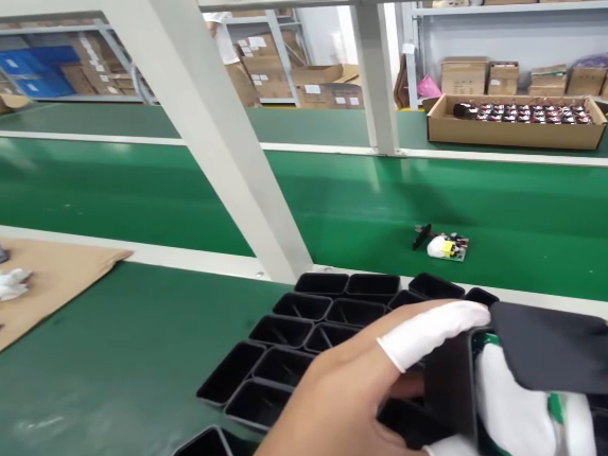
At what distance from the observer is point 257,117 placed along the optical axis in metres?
2.350

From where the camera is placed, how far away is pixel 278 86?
332.1cm

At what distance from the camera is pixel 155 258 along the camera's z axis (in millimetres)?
597

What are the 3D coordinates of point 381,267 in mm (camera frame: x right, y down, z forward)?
(105, 71, 471)

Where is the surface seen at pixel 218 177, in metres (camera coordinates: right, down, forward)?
(-0.075, -0.063, 0.336)

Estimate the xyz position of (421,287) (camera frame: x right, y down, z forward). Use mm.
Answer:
(124, 86, 362)

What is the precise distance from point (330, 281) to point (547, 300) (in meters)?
0.227

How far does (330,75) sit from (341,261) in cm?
323.6

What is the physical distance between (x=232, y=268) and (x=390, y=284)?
24.0 centimetres

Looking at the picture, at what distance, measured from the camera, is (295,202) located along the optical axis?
0.680 m

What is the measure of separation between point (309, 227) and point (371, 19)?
0.486 metres

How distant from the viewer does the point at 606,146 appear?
564mm

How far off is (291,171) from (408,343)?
682mm

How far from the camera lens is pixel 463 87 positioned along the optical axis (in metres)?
2.515

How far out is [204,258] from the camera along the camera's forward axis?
567 millimetres

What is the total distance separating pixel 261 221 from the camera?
14.87 inches

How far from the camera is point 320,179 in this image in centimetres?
72.7
